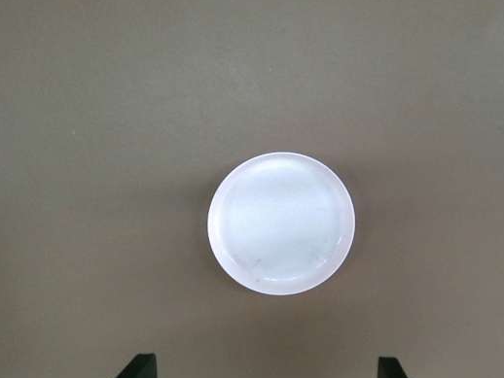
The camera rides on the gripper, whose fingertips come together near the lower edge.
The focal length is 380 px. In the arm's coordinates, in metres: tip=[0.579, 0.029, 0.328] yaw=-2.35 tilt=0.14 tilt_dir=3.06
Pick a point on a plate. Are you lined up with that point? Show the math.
Plate: at (280, 212)
Where the gripper would land: (260, 218)
Error right in the image ≈ 0.026 m
Error up in the image ≈ 0.008 m
Image right, in the arm's axes = (cos(yaw), sin(yaw)) = (cos(-2.35), sin(-2.35)) = (-0.703, -0.711)
Image up, in the arm's axes = (-sin(yaw), cos(yaw)) = (0.711, -0.703)
Move = error right * image right + error up * image up = 0.026 * (-0.703, -0.711) + 0.008 * (0.711, -0.703) = (-0.013, -0.024) m
Goal = tip + move = (0.579, 0.029) + (-0.013, -0.024) = (0.566, 0.005) m
Distance to move = sqrt((-0.013)^2 + (-0.024)^2) = 0.027 m
Lined up (within 0.02 m)? 0.027 >= 0.02, so no
